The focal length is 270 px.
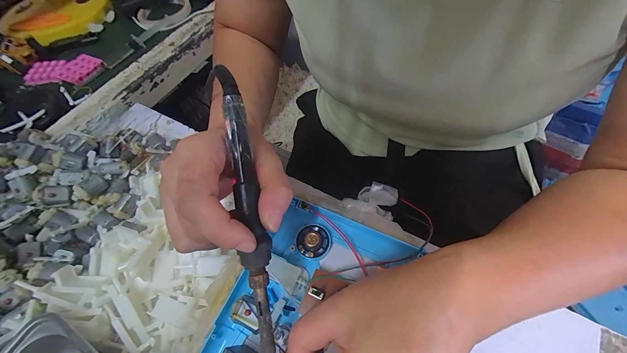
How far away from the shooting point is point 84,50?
463 millimetres

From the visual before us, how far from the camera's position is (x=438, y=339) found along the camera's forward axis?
0.455ft

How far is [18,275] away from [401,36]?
38.9 centimetres

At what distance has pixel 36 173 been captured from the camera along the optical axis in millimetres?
294

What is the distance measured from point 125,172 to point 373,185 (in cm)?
28.5

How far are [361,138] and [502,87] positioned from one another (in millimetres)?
193

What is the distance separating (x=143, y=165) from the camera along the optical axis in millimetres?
326

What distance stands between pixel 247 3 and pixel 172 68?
0.650 ft

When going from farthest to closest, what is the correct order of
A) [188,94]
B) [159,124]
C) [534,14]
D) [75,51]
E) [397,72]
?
[188,94] → [75,51] → [159,124] → [397,72] → [534,14]

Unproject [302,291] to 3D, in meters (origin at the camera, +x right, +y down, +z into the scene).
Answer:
(-0.009, 0.095, 0.223)

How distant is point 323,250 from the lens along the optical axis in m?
0.23

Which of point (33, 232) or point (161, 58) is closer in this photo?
point (33, 232)

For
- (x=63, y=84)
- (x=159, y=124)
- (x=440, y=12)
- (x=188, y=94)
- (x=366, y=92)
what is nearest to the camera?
(x=440, y=12)

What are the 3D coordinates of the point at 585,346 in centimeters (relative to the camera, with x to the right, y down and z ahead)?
(22.0, 13.8, 21.8)

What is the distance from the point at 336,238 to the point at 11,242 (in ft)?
1.04

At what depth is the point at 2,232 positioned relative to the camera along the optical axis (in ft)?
0.85

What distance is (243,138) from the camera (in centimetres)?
18.0

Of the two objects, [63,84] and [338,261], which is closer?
[338,261]

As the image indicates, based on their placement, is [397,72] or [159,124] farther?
[159,124]

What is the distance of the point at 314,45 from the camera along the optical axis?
0.816 feet

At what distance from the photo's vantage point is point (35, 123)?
367mm

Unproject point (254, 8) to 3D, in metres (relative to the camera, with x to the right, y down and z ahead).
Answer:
(-0.071, -0.203, 0.325)

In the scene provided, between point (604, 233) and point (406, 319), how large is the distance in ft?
0.48
